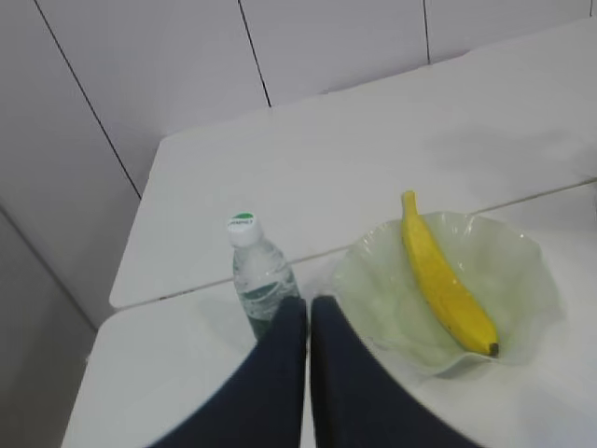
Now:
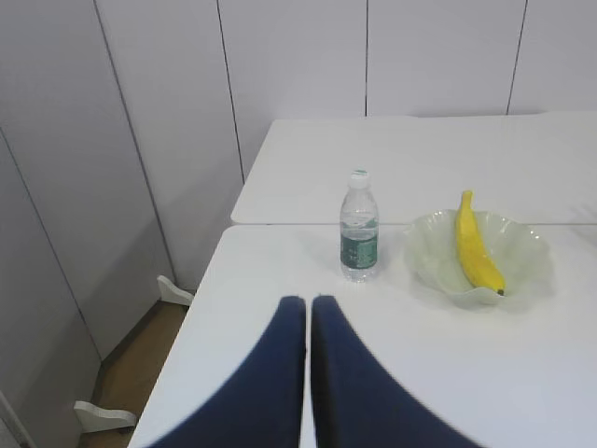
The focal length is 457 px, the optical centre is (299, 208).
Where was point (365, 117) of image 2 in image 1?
[268, 107]
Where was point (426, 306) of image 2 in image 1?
hidden
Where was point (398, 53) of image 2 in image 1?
[285, 22]
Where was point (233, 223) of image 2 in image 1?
[114, 310]
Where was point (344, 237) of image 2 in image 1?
[249, 317]
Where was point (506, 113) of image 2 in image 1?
[428, 62]
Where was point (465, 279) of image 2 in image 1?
[437, 320]
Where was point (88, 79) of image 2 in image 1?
out of view
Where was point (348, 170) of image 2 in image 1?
[257, 185]
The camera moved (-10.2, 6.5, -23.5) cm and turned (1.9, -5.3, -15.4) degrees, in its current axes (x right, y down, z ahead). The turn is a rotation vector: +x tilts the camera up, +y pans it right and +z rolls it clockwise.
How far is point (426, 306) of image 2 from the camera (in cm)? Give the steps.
Same point in image 1: hidden, so can't triangulate
Depth by eye ≈ 65.6 cm
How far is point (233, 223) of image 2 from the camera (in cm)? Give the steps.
Same point in image 1: (114, 310)
Lens distortion: small
With the camera's turn undone = (114, 310) rotated by (-1.9, 5.3, 15.4) degrees = (139, 276)
Disparity in x = 139 - 233 = -94 px
Pixels from centre = 139 - 299 = -160 px
Depth = (focal length × move right - pixels from centre × move ahead) / disparity = (457 × (-10.2) - (-160) × (-23.5)) / (-94) = (-4661.4 - 3760) / (-94) = -8421.4 / (-94) = 89.6 cm
